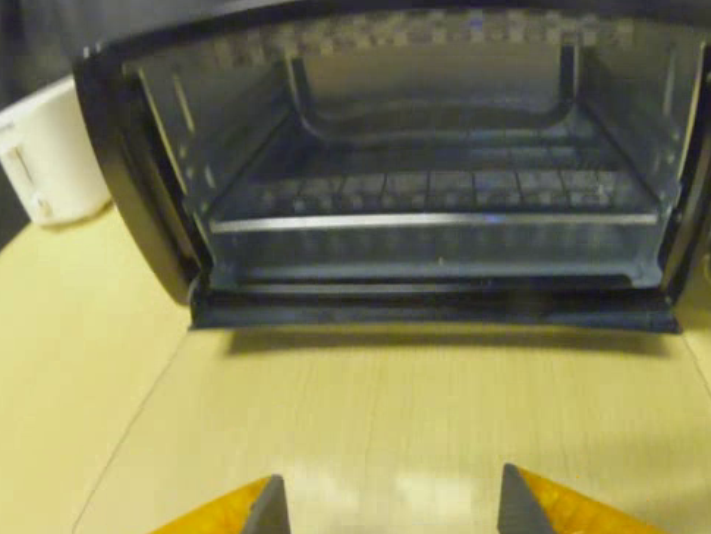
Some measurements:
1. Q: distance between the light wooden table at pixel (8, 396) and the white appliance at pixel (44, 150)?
Approximately 0.267 meters.
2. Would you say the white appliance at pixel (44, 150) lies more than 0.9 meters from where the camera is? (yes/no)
No.
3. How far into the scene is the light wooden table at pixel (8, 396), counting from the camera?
Approximately 0.249 meters.
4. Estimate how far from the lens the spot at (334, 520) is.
Approximately 0.176 meters.
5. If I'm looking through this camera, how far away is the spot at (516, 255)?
Approximately 0.233 meters.
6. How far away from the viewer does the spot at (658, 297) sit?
Approximately 0.218 meters.
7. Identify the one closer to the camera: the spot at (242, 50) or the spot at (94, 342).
The spot at (242, 50).
